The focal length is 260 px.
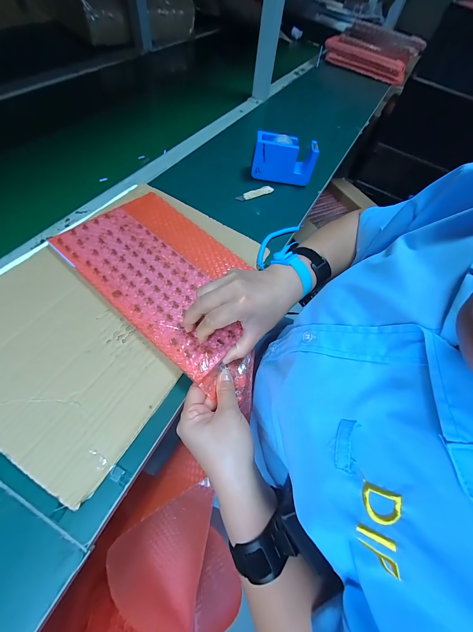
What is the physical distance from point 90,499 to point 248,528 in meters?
0.157

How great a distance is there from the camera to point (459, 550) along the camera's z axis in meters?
0.131

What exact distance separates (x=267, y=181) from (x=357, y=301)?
1.370 feet

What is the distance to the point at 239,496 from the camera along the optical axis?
0.265 metres

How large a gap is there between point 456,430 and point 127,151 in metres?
1.053

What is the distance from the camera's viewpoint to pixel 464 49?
3.152ft

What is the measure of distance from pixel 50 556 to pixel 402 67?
1.581 metres

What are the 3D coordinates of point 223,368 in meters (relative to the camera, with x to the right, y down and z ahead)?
(-0.015, 0.064, 0.336)

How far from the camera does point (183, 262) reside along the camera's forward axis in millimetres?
392

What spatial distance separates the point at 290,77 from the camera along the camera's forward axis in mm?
855

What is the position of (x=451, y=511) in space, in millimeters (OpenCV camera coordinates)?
(116, 103, 140)

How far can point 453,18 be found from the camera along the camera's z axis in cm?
92.6

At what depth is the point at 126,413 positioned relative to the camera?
30.5 centimetres

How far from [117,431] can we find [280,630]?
0.236 meters

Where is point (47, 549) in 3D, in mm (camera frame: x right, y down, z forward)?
(-170, 209, 258)

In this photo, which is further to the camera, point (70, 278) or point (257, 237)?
point (257, 237)

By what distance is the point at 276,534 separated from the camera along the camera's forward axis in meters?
0.256

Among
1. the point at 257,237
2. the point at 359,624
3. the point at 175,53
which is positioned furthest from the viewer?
the point at 175,53

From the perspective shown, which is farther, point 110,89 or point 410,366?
point 110,89

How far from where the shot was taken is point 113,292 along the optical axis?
355mm

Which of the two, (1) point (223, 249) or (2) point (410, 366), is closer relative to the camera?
(2) point (410, 366)

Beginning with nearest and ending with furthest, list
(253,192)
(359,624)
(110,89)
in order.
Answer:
1. (359,624)
2. (253,192)
3. (110,89)

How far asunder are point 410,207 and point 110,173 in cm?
81.3
